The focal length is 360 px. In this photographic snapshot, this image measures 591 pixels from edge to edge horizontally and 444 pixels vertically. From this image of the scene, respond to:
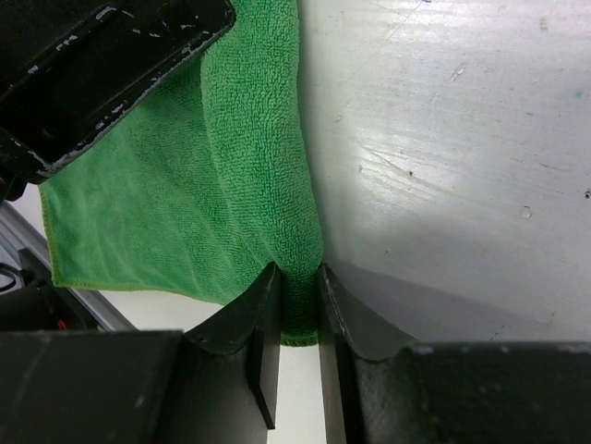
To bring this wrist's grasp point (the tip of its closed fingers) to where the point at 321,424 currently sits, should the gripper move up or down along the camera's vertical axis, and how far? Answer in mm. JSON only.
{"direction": "down", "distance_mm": 83}

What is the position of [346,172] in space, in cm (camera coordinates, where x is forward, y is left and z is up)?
(13.3, -1.6, 2.0)

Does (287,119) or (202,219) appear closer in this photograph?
(287,119)

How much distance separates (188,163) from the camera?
16.7cm

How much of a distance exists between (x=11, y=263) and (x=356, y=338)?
1.984ft

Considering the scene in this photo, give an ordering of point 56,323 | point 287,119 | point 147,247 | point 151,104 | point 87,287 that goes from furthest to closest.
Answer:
point 56,323
point 87,287
point 147,247
point 151,104
point 287,119

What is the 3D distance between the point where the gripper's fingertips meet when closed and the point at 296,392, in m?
0.081

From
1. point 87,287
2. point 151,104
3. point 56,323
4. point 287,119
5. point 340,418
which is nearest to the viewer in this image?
point 340,418

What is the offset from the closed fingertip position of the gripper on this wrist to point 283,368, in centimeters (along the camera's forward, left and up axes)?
(4.2, 0.9, -5.6)

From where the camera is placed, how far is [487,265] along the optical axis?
11.0cm

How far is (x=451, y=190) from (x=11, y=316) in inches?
17.76

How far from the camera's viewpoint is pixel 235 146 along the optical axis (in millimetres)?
128

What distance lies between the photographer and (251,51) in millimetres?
121

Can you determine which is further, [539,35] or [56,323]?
[56,323]

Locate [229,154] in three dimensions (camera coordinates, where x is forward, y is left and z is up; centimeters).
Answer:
(13.0, 2.6, 2.6)

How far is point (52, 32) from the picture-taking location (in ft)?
0.343

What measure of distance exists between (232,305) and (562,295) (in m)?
0.091

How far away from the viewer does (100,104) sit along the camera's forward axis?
118mm

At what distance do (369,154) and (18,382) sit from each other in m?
0.112

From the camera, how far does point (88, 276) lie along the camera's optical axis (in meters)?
0.271

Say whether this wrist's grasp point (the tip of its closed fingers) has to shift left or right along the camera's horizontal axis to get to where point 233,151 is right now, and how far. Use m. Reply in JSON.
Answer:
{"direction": "left", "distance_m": 0.023}

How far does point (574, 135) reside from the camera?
88mm

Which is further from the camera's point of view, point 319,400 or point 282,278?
point 319,400

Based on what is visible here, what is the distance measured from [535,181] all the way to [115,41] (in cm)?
13.0

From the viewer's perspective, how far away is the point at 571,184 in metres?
0.091

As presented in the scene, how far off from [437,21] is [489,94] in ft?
0.083

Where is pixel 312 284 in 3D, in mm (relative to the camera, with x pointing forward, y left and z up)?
(139, -4, -21)
